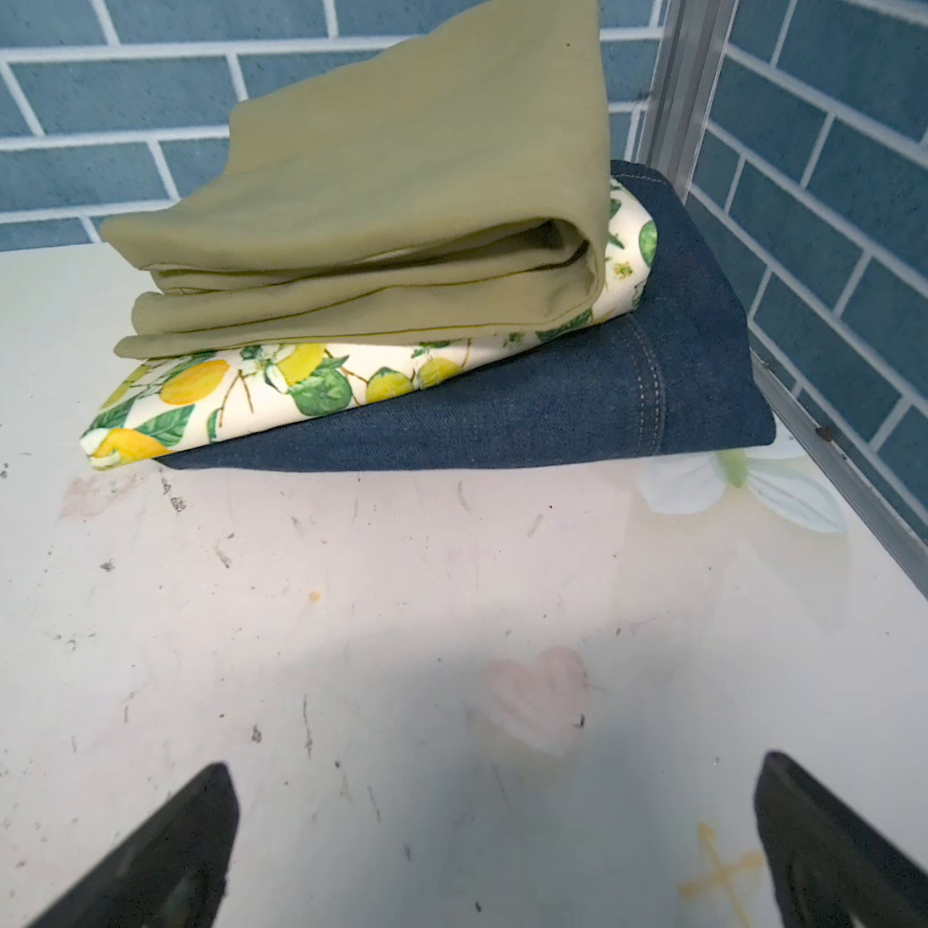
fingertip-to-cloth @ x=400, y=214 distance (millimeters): 151
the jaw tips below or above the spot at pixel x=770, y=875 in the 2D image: above
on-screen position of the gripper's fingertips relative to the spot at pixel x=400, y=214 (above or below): below
